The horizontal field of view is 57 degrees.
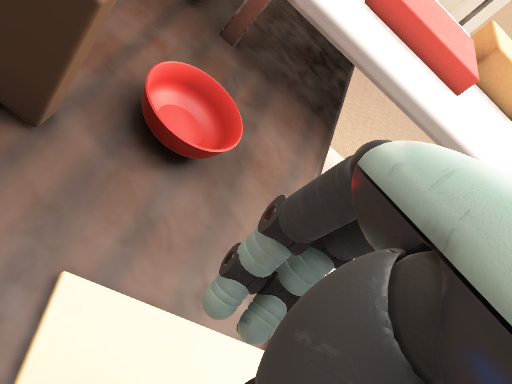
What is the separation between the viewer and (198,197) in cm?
42.2

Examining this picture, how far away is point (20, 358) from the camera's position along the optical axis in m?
0.27

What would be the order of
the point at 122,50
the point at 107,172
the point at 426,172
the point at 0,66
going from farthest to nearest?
1. the point at 122,50
2. the point at 107,172
3. the point at 0,66
4. the point at 426,172

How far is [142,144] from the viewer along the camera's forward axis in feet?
1.36

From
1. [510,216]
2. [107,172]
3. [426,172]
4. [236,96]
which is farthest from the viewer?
[236,96]

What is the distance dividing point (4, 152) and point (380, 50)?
409 mm

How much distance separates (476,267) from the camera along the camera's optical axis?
66 millimetres

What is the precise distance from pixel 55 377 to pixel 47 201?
121 mm

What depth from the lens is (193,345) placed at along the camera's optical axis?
1.099 feet

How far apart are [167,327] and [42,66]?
19.5 centimetres

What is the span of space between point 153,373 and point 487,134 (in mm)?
538

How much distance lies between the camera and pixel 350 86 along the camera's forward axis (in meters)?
2.65

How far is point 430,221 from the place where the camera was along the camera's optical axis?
81 mm

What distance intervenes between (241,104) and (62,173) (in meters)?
0.24

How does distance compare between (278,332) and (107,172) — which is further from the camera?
(107,172)

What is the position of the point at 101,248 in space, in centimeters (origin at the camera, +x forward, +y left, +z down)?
(33.9, 11.0, 4.0)

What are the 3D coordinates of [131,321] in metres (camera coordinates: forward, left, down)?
(0.316, 0.083, 0.086)

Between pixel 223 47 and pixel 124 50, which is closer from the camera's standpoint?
pixel 124 50

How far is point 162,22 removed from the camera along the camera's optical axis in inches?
20.60

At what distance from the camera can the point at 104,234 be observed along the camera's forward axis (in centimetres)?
34.6

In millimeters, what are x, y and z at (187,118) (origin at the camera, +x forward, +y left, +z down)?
(456, 66, -71)

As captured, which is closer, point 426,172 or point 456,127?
point 426,172

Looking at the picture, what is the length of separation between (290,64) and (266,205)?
0.876 feet
